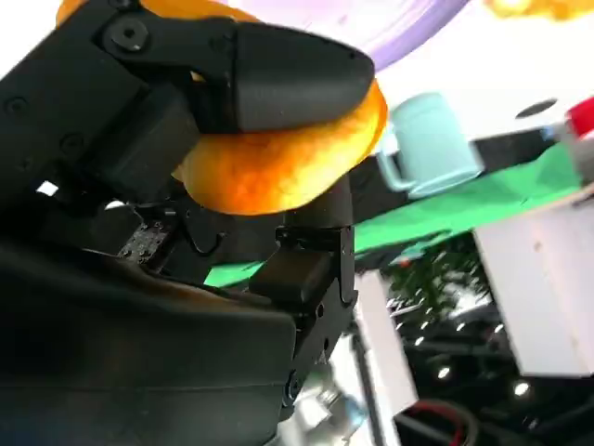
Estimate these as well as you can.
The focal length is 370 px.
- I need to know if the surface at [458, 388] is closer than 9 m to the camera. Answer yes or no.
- Yes
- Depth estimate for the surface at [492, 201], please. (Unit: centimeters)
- 87.7 cm
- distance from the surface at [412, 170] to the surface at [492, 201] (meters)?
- 0.606 m
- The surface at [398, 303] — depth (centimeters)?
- 455.5 cm
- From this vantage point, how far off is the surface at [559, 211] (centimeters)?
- 258.1 cm
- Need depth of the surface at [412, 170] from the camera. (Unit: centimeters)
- 38.3 cm
